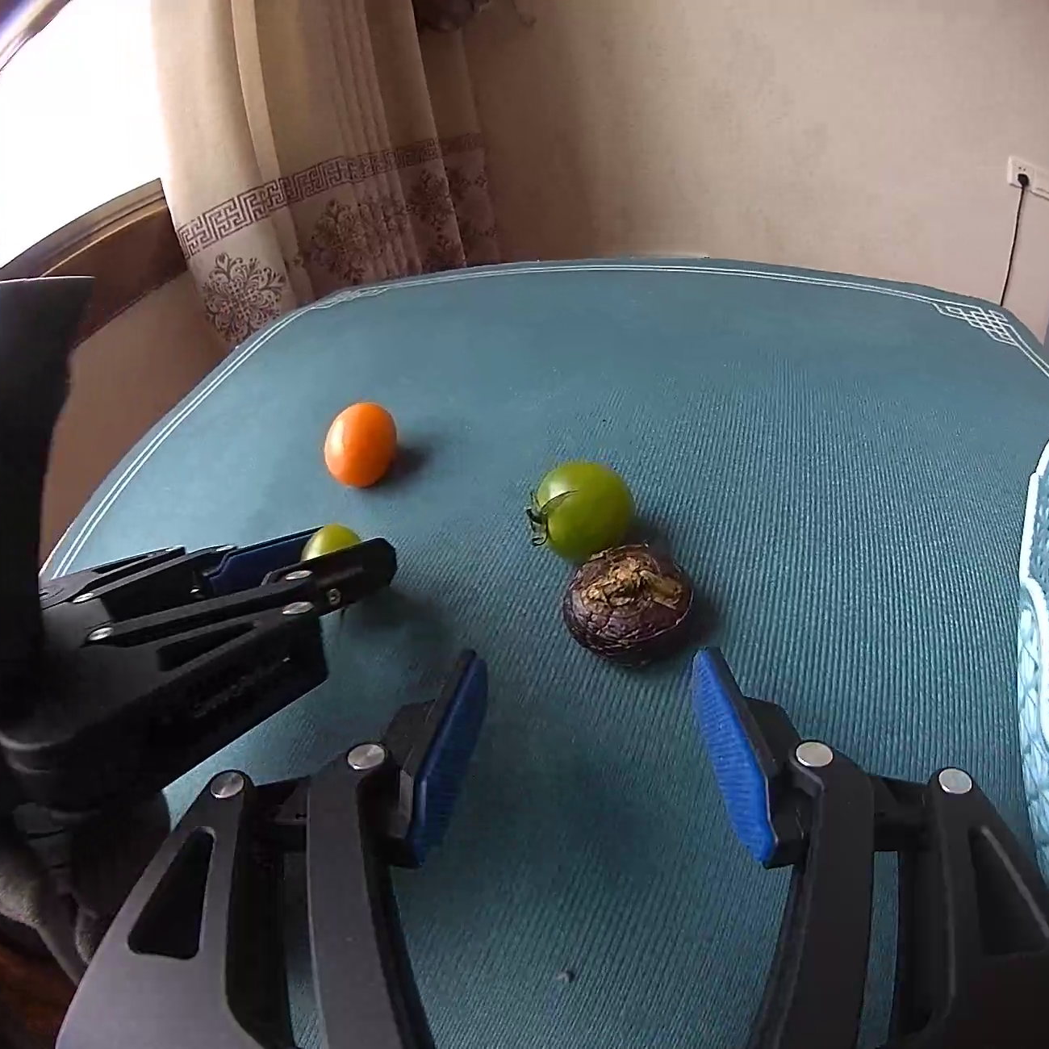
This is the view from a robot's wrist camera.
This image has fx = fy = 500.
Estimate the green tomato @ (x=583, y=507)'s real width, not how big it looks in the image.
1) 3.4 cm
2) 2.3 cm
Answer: 1
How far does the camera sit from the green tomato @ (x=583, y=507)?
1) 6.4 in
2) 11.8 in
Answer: 1
